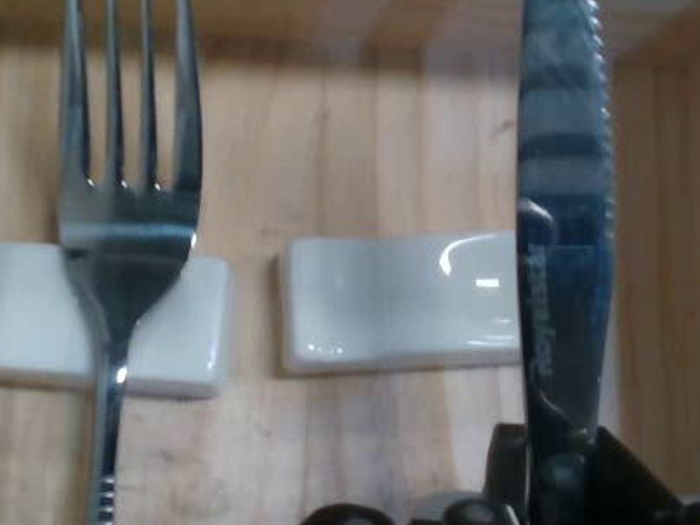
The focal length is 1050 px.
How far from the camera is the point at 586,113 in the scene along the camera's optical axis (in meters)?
0.16

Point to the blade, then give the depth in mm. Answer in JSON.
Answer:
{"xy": [567, 157], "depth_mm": 164}

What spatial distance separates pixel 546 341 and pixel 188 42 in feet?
0.42

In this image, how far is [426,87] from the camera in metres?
0.29

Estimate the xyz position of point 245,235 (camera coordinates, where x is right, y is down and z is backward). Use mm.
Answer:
(-27, -7, -273)

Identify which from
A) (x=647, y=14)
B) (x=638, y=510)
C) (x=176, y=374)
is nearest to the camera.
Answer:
(x=638, y=510)

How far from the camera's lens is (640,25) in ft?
0.89

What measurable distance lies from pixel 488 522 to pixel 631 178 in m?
0.17

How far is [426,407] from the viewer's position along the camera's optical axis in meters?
0.26

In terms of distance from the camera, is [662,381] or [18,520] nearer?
[18,520]

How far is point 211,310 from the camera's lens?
0.817 ft

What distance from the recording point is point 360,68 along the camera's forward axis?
28.8 centimetres

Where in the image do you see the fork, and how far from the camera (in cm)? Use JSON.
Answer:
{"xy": [131, 228], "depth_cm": 24.6}

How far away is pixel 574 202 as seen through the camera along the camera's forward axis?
16.4 cm

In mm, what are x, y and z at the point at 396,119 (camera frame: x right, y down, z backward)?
(13, -39, -285)

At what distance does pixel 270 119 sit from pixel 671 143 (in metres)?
0.11

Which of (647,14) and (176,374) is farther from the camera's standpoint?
(647,14)

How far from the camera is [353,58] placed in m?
0.29

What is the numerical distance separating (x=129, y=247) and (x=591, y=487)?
126 mm
